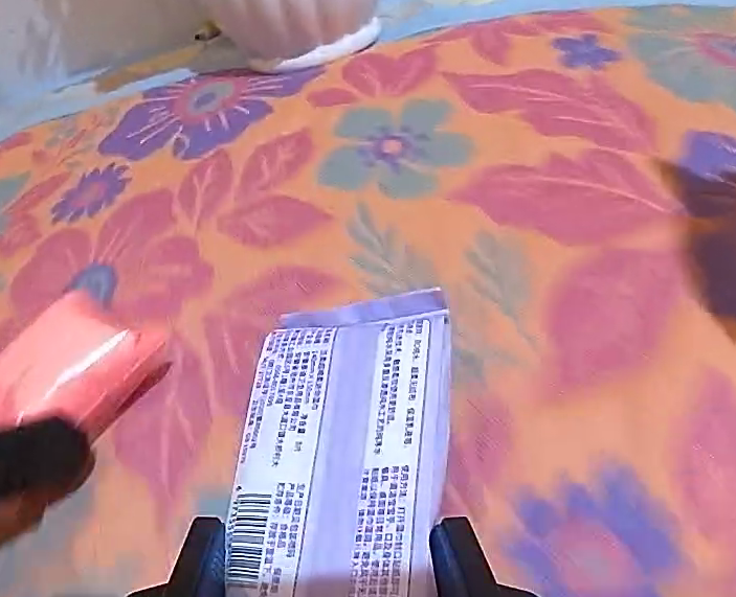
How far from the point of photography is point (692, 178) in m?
0.197

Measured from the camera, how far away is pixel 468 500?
0.139m

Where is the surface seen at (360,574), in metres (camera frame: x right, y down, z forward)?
(-0.001, 0.047, 0.103)

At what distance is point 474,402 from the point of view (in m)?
0.157

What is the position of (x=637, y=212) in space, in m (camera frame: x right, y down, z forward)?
(0.085, -0.028, 0.190)

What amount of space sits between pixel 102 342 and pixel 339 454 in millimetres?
84

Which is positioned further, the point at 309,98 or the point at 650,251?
the point at 309,98

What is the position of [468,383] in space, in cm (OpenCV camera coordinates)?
(2.5, 2.1, 16.1)

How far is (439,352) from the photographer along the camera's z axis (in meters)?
0.136

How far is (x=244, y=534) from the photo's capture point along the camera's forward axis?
0.109 meters

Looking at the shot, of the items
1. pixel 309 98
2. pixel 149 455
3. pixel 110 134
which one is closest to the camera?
pixel 149 455

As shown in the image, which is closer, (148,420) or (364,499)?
(364,499)

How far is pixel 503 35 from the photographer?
28.1 cm

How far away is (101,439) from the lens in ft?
0.564

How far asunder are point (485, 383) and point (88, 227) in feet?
0.594

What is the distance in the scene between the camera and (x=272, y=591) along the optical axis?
0.102 metres

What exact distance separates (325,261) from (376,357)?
7.4cm

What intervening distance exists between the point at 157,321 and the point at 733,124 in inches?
8.71

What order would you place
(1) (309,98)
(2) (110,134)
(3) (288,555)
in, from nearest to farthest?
(3) (288,555) → (1) (309,98) → (2) (110,134)

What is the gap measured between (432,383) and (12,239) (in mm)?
227

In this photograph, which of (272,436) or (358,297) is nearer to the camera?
(272,436)

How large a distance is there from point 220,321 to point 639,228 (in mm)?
132

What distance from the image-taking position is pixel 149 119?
31.0 cm
